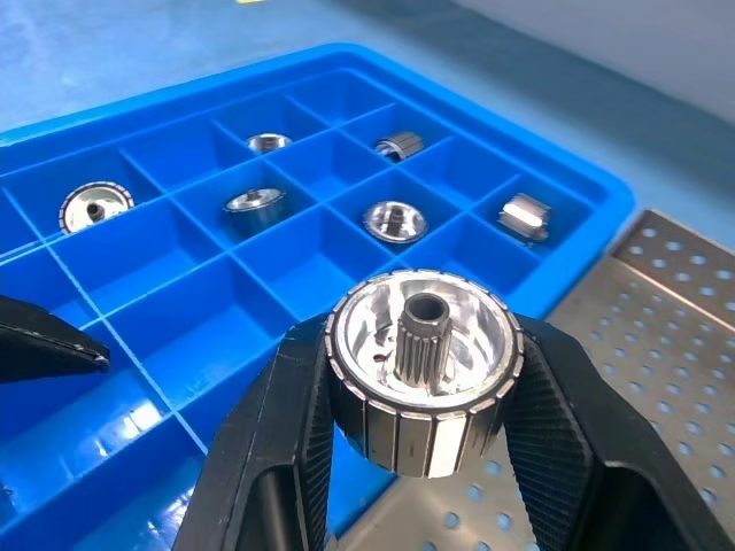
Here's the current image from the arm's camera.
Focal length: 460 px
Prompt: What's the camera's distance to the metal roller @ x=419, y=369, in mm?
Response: It's roughly 77 millimeters from the lens.

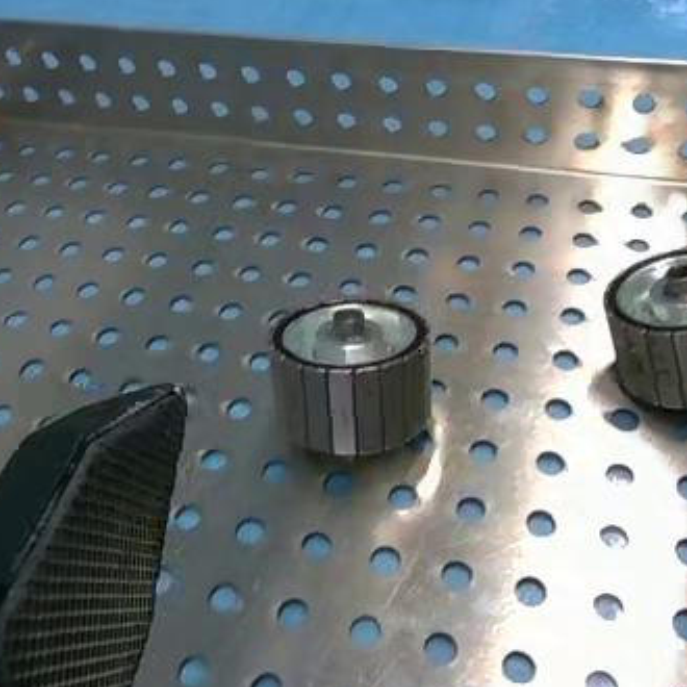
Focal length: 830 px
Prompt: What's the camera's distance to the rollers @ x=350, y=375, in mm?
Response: It's roughly 201 millimeters from the lens.

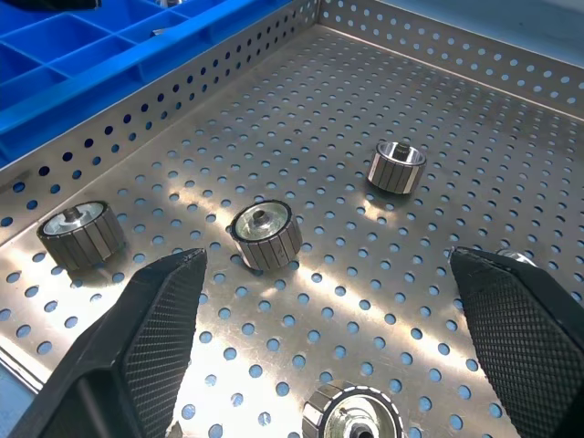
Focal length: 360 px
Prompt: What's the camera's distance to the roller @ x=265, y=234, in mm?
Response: It's roughly 214 millimeters from the lens.

